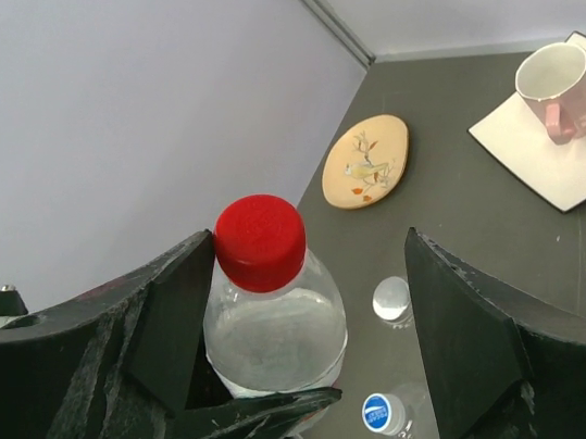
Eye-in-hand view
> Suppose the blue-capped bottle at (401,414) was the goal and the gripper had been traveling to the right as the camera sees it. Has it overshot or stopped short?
stopped short
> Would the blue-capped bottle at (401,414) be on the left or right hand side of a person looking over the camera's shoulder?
right
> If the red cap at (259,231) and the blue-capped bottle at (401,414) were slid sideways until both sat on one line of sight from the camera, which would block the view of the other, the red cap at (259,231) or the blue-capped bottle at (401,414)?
the red cap
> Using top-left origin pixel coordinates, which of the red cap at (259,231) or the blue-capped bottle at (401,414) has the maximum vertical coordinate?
the blue-capped bottle
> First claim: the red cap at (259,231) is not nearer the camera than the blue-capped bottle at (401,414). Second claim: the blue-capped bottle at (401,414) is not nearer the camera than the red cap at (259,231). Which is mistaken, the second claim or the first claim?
the first claim
